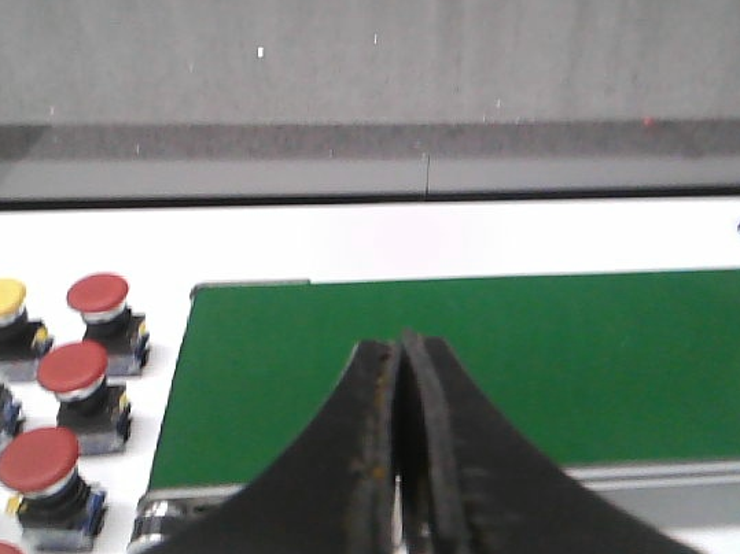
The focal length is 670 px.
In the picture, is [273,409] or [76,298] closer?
[273,409]

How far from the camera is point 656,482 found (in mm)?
363

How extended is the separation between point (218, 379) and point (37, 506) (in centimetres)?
10.8

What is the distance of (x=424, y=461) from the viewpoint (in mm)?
84

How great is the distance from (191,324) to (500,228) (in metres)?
0.303

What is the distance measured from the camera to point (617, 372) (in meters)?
0.402

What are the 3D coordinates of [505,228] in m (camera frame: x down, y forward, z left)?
(-0.045, 0.616, -0.125)

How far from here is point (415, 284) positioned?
461mm

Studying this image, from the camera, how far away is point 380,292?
1.497ft

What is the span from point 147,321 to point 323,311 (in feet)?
0.551

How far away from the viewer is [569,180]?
2.089 feet

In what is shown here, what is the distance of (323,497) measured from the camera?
6.7 cm

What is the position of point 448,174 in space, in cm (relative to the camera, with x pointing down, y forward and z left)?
(-9.6, 63.0, -7.4)

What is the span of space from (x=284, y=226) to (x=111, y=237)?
0.494ft

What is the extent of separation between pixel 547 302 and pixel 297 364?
0.553 feet

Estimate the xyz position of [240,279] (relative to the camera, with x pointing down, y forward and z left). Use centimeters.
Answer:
(0.1, 57.0, 10.7)

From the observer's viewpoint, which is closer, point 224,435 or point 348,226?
point 224,435

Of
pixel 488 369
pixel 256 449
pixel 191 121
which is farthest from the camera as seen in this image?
pixel 191 121

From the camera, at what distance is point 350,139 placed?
593 mm

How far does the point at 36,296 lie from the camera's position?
1.823ft

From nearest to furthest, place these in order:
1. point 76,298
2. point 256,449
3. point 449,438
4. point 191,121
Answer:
point 449,438 → point 256,449 → point 76,298 → point 191,121

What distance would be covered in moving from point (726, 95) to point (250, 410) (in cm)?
53.5

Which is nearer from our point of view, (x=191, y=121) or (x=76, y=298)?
(x=76, y=298)
